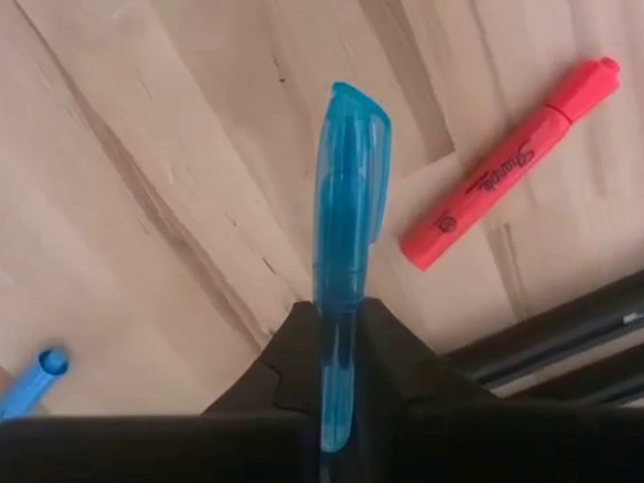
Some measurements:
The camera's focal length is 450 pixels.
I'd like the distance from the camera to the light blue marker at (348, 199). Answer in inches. The camera is 3.8 inches from the light blue marker at (348, 199).
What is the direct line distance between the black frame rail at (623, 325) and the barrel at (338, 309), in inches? Close to 9.2 inches.
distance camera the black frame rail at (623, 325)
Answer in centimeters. The camera is 24.8 centimeters from the black frame rail at (623, 325).
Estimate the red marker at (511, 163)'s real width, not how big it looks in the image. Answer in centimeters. About 1.7 centimeters.
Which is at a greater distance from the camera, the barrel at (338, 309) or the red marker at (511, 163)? The red marker is farther.
